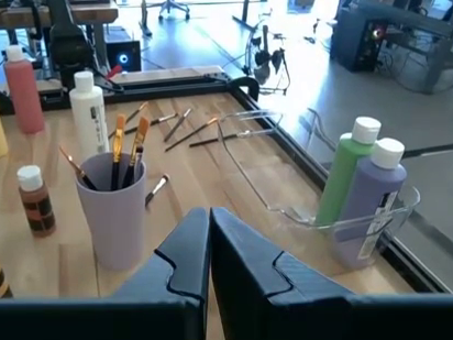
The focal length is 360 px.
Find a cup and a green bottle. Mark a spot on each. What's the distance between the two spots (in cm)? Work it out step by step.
Cup: pixel (113, 209), depth ≈ 37.1 cm
Green bottle: pixel (355, 144), depth ≈ 41.2 cm
Difference in the image plane ≈ 28.1 cm
Depth difference = 41.2 − 37.1 = 4.1 cm
Straight-line distance = √(difference in the image plane² + depth difference²) = √(28.1² + 4.1²) = 28.4 cm
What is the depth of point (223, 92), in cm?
87.3
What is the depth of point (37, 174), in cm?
43.4
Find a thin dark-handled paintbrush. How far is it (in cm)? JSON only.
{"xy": [121, 117], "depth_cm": 40.6}
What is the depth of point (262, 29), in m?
2.641
